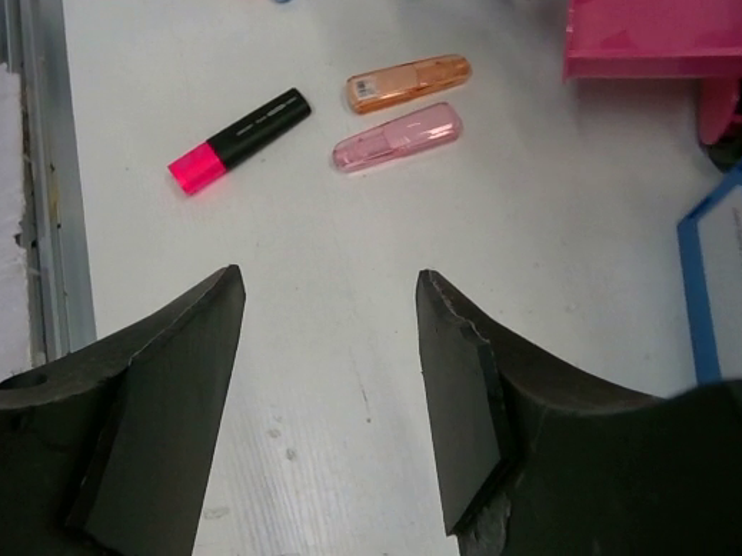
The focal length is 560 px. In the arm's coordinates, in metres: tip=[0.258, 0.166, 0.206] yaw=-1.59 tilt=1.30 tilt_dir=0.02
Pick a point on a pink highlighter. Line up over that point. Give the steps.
Pink highlighter: pixel (435, 126)
Where the gripper would land: (381, 381)
Gap right in the image: about 0.038 m
Gap up in the image: about 0.159 m
Image right, in the arm's axes = (cos(yaw), sin(yaw)) = (cos(-1.59), sin(-1.59)) = (-0.019, -1.000)
Image up, in the arm's axes = (-sin(yaw), cos(yaw)) = (1.000, -0.019)
Move = gap right * image right + gap up * image up = 0.038 * (-0.019, -1.000) + 0.159 * (1.000, -0.019) = (0.158, -0.041) m
New position = tip + move = (0.258, 0.166) + (0.158, -0.041) = (0.416, 0.125) m
Length of the move = sqrt(0.158^2 + (-0.041)^2) = 0.163 m
Already lined up (within 0.02 m)? 0.163 >= 0.02, so no
